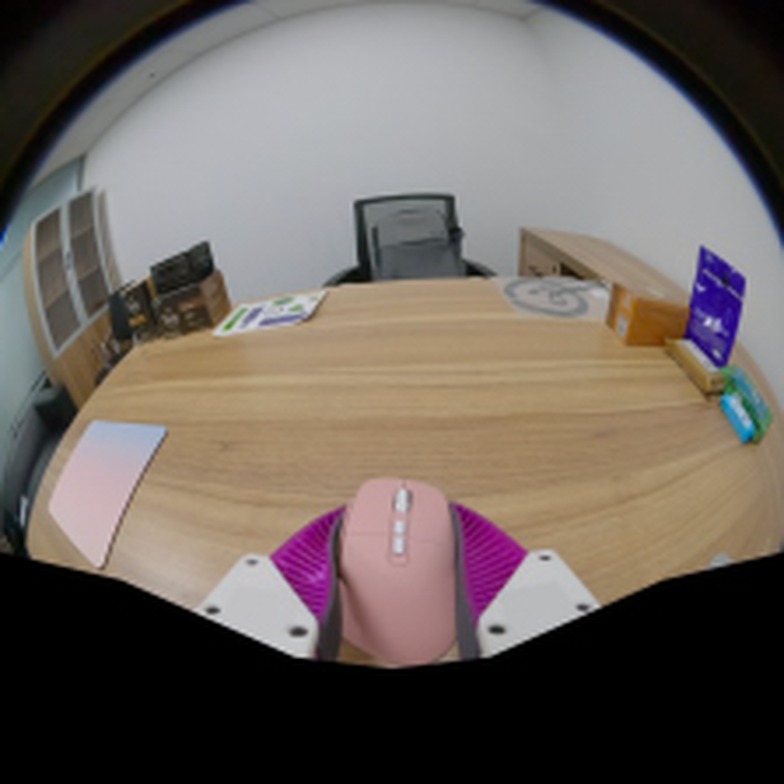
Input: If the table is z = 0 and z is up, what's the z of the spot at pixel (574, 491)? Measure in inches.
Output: ~0.0 inches
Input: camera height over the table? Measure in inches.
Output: ~7.7 inches
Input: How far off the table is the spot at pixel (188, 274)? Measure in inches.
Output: ~4.8 inches
